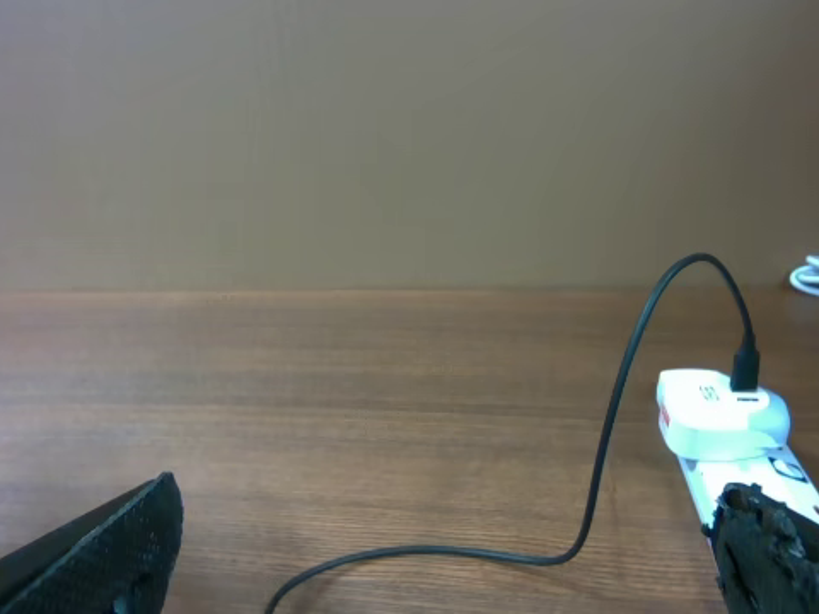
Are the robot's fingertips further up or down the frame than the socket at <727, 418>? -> In the frame, the robot's fingertips appear further down.
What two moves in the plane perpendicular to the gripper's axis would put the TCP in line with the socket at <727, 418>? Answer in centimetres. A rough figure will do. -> Shift 16 centimetres right and 12 centimetres down.
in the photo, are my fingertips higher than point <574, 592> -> Yes.
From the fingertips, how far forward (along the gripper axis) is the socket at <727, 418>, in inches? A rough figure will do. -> Looks like 8 inches.
